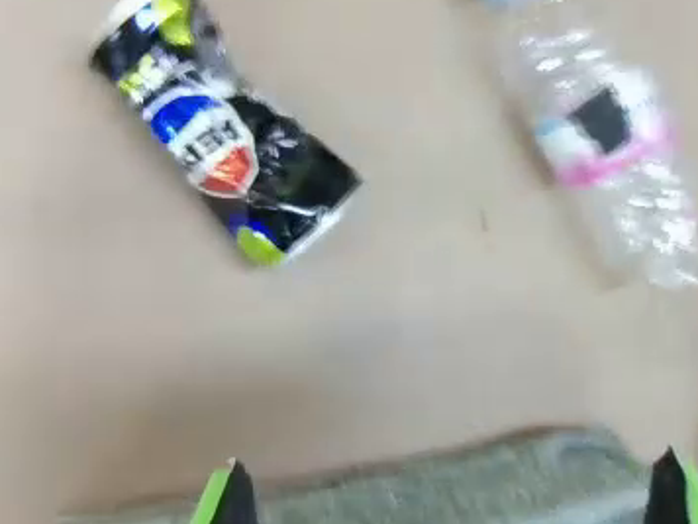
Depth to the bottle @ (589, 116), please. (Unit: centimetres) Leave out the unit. 28.1
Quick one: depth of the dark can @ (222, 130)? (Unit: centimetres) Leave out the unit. 25.2
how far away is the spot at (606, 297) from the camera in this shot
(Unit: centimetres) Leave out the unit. 33.0
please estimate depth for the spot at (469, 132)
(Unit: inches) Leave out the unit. 12.5
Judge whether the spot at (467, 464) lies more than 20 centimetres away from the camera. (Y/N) Y
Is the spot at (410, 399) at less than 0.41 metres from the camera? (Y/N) Y
